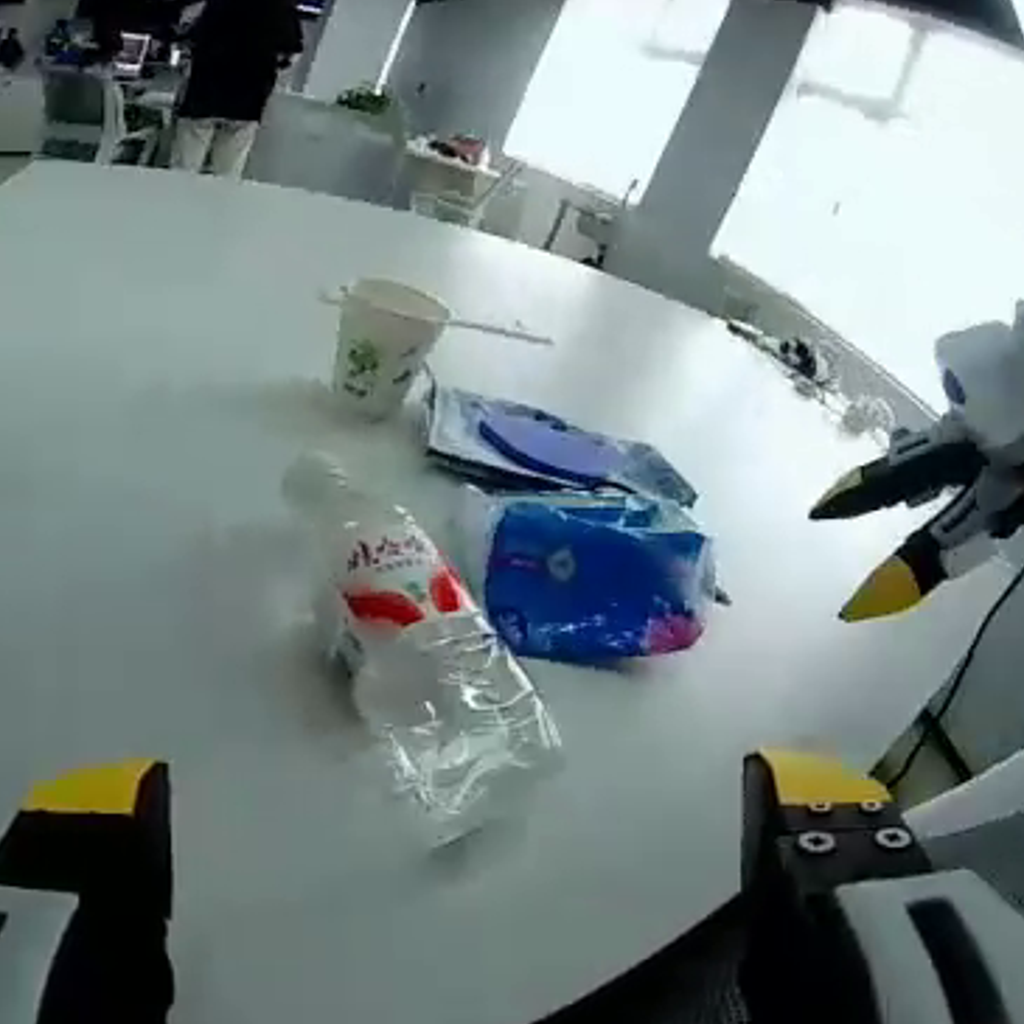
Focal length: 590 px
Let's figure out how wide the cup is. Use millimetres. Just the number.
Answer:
62
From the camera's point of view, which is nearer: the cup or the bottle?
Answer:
bottle
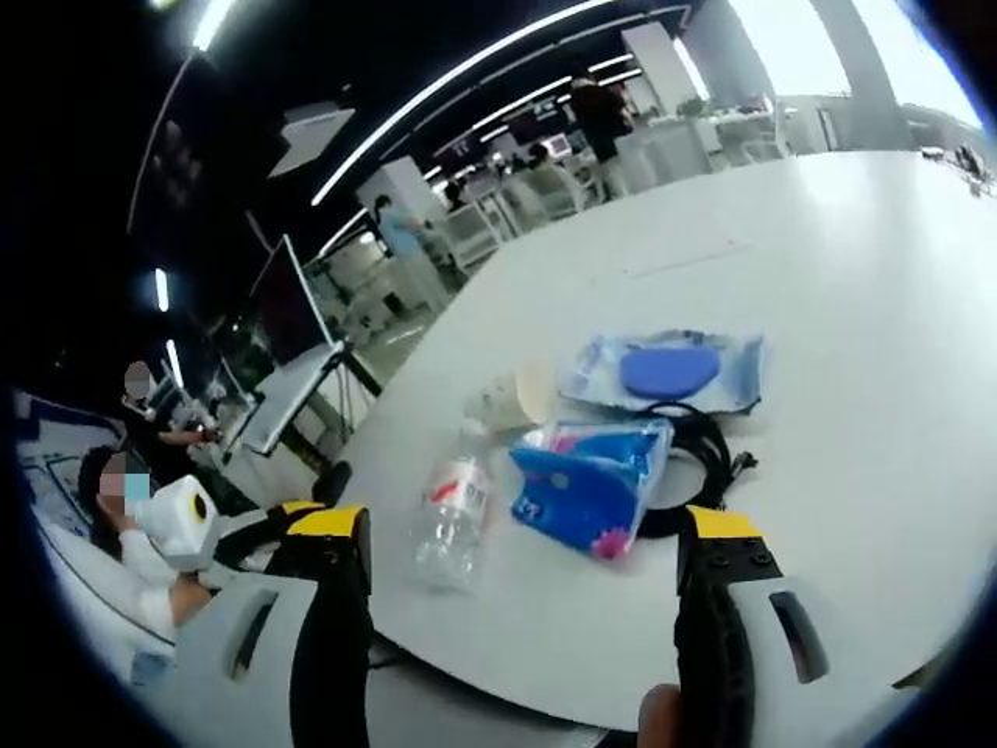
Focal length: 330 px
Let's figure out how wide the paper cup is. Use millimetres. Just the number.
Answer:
58
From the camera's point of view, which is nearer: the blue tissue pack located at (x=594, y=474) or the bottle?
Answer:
blue tissue pack
